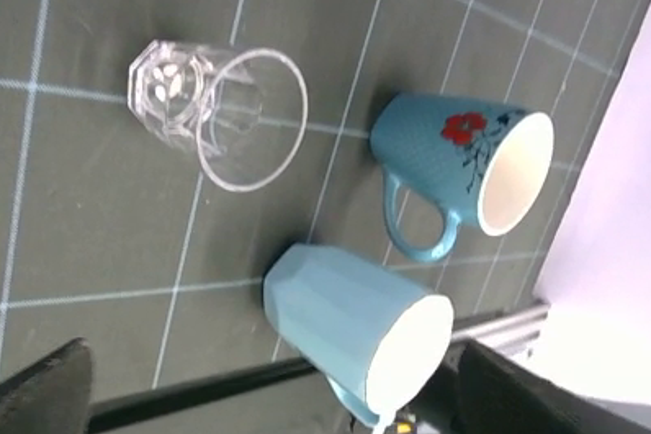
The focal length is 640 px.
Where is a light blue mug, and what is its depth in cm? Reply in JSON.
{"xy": [473, 158], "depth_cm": 38.7}
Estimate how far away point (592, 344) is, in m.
0.842
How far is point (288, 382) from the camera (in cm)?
51.3
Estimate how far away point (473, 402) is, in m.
0.130
